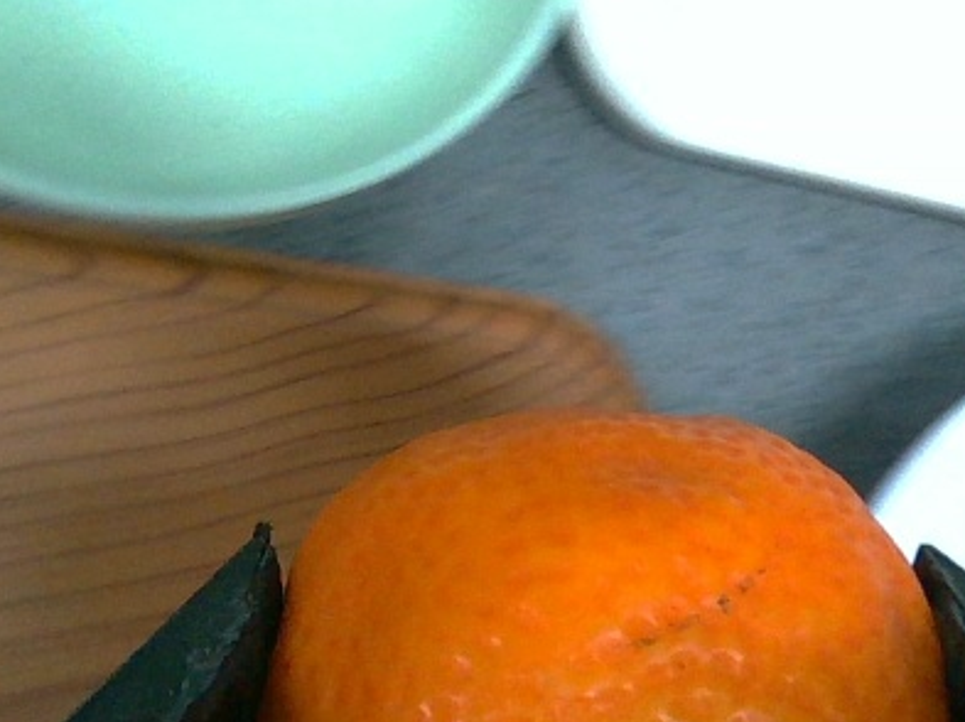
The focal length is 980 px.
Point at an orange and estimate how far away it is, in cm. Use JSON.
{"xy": [607, 715], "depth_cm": 7.2}
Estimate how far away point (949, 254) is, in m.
0.239
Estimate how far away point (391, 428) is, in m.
0.181
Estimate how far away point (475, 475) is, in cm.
8.7
